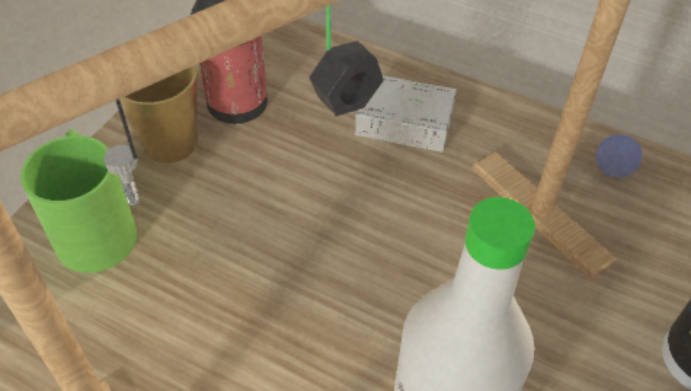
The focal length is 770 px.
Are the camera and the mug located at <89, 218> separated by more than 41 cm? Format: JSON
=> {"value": true}
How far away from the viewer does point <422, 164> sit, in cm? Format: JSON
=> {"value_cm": 77.6}
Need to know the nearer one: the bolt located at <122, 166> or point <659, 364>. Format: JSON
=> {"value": "bolt located at <122, 166>"}
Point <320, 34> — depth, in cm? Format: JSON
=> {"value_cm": 90.0}
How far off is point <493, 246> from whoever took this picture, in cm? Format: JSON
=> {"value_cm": 34.8}
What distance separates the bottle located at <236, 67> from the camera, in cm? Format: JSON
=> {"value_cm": 74.8}
